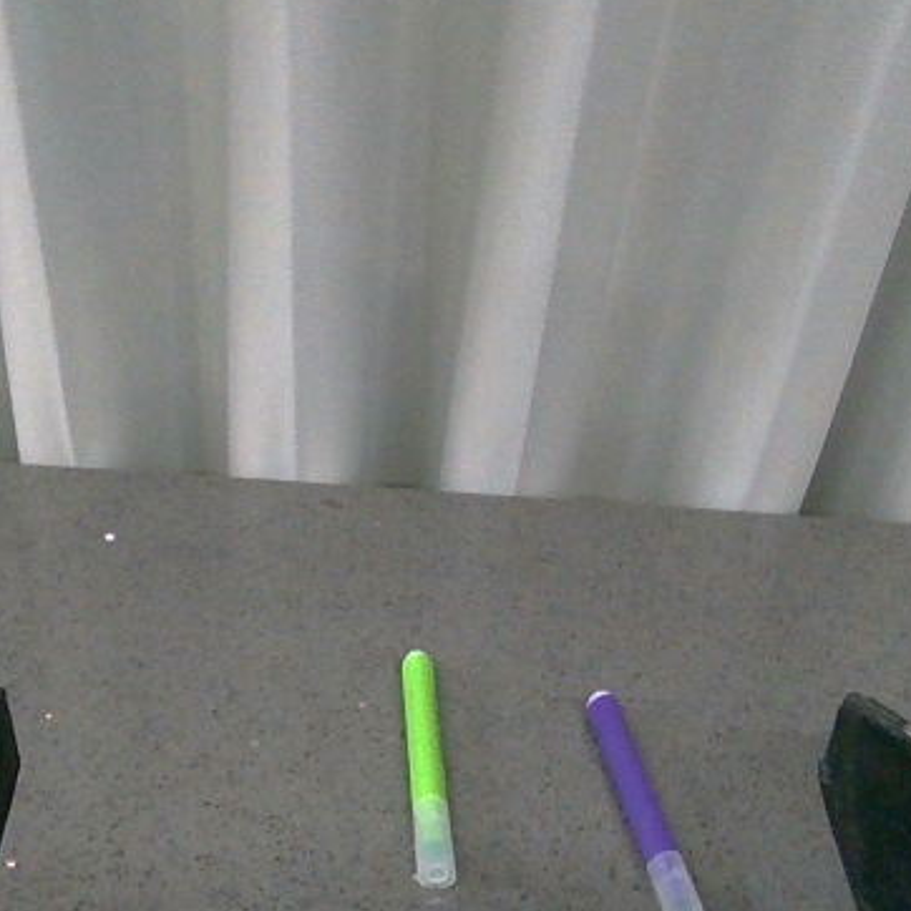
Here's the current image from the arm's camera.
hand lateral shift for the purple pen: Right: 0.134 m.
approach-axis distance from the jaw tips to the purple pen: 0.196 m.
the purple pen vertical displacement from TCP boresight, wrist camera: Down: 0.257 m.
